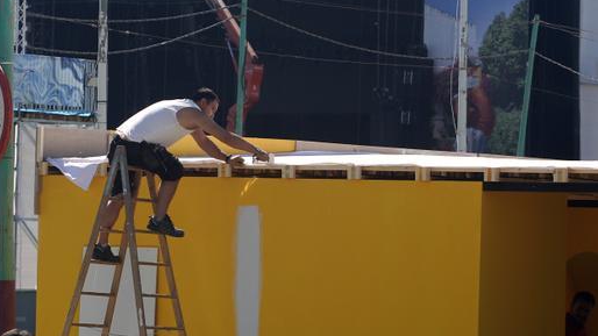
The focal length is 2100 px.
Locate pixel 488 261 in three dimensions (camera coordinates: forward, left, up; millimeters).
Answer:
(15682, -1408, -693)

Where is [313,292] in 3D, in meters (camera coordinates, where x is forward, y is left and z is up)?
(16.24, -0.11, -0.96)

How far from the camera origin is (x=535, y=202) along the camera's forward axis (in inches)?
645

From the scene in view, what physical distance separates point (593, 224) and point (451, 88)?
4746cm

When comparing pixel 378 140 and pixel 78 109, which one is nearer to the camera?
pixel 78 109

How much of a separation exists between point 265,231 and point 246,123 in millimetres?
55882

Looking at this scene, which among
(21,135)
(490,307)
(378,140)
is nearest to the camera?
(490,307)

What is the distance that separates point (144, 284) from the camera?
54.6 feet

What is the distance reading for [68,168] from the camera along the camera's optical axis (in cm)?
1679

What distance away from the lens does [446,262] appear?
15726mm

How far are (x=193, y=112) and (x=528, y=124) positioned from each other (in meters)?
55.8

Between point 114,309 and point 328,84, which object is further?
point 328,84

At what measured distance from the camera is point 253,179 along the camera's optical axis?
16529 mm

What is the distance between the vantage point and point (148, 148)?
15.6 m

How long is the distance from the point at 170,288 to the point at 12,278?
64.4 inches

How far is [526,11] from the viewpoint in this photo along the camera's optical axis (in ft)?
226

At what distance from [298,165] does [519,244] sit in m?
1.81

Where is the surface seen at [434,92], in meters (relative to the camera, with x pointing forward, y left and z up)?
(69.73, -4.49, 2.51)

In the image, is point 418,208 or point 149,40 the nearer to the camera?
point 418,208

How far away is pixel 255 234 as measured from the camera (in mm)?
16452

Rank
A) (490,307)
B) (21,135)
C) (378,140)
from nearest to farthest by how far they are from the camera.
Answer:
(490,307), (21,135), (378,140)

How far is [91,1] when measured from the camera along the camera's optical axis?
7472cm

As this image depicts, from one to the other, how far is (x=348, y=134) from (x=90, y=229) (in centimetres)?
5457
